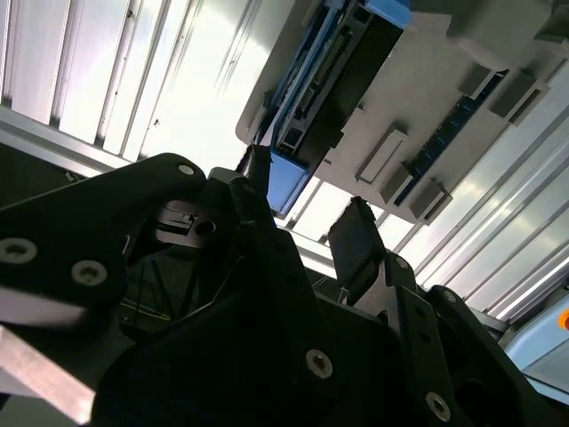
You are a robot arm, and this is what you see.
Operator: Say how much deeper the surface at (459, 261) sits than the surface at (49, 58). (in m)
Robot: 0.111 m
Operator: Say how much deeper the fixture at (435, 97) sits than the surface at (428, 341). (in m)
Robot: 0.207 m
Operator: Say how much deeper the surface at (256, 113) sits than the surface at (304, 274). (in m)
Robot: 0.216 m
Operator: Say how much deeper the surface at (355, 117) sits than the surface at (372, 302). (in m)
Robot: 0.184 m
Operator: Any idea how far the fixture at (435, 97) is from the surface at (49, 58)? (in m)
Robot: 0.317 m
